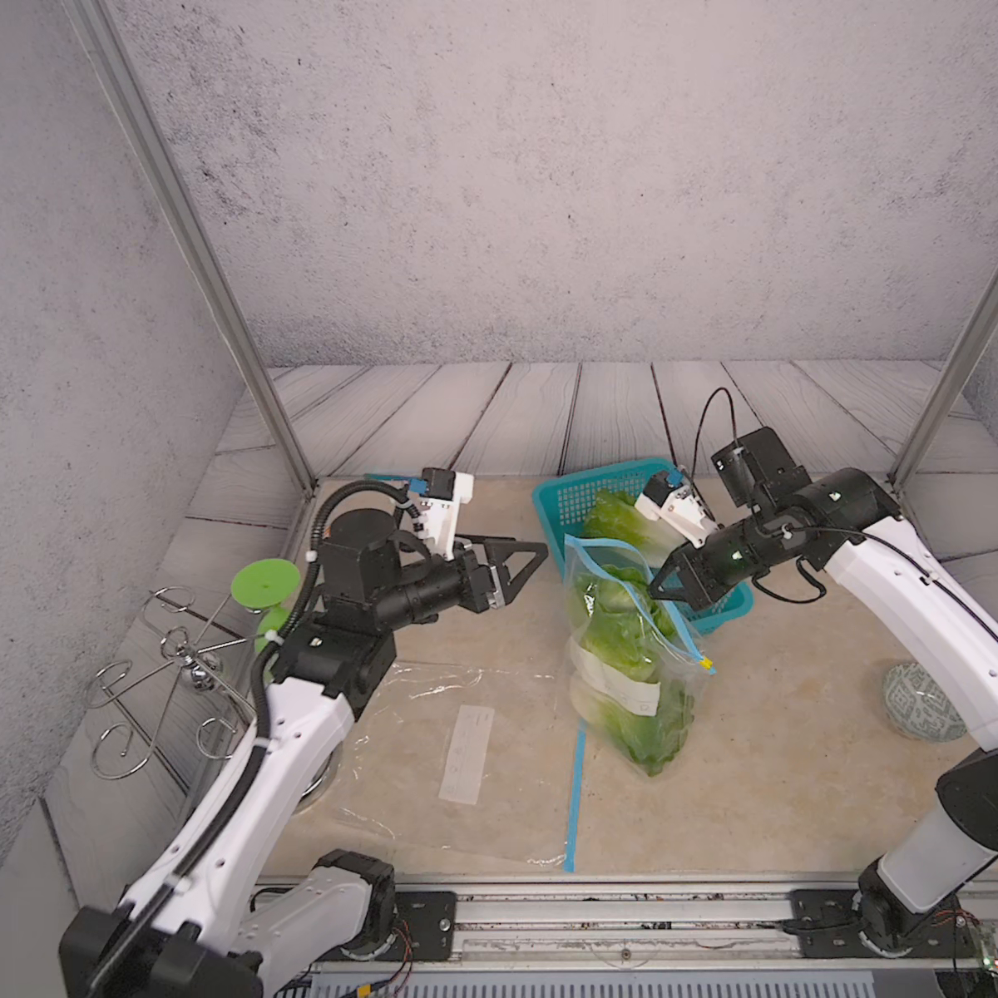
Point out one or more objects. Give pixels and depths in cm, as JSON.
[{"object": "metal wire cup rack", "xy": [191, 652], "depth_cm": 64.8}]
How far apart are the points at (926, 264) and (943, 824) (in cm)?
80.3
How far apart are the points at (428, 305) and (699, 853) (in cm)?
88.6
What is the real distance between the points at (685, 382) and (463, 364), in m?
0.390
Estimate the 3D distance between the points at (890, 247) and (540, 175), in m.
0.526
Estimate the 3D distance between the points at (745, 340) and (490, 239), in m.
0.444
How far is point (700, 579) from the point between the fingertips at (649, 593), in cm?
10.7
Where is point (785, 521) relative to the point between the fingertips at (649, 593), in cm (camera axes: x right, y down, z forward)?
9.1, -8.3, -20.0
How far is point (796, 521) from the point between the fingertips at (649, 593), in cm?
24.6
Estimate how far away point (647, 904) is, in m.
0.773
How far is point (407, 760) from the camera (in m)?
0.879
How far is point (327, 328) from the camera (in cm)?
102.5
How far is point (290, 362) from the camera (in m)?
1.076
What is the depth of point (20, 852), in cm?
62.0
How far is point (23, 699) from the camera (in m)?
0.624
